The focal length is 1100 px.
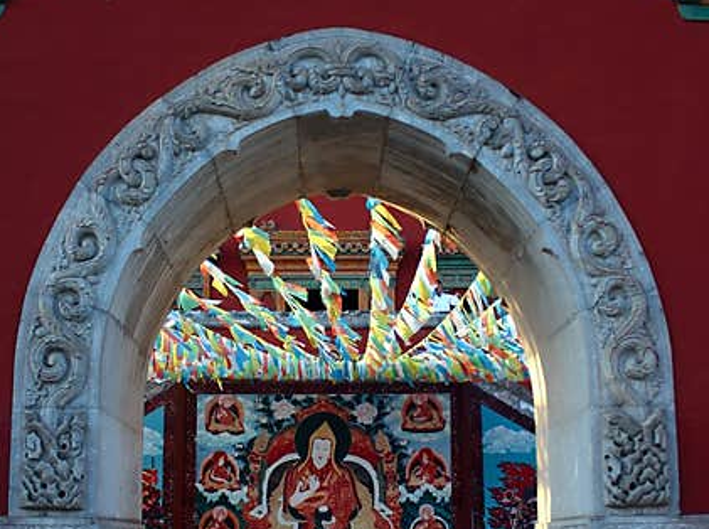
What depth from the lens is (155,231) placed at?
4.81m

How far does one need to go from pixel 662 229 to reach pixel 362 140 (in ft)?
4.60

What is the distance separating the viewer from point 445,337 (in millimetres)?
18117

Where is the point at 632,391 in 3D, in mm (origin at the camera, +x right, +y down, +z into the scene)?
(1153, 530, 4592)

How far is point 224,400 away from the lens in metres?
18.1

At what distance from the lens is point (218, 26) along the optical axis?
197 inches

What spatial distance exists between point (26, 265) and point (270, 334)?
1400 cm

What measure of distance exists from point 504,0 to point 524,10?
101 millimetres

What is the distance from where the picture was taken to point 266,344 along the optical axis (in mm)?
18034

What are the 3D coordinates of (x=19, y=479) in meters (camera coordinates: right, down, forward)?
(-1.36, 0.87, 4.40)

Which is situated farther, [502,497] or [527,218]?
[502,497]

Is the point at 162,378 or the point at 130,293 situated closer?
the point at 130,293

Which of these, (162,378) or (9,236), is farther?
(162,378)

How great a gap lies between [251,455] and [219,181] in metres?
13.3

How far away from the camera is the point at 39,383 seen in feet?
14.8

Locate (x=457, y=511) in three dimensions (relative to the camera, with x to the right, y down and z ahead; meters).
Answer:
(1.66, 3.99, 17.62)

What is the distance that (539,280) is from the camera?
512cm

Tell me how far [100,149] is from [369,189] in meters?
1.52

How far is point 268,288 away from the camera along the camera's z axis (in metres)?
19.9

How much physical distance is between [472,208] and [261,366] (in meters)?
13.0

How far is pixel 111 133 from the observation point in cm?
486
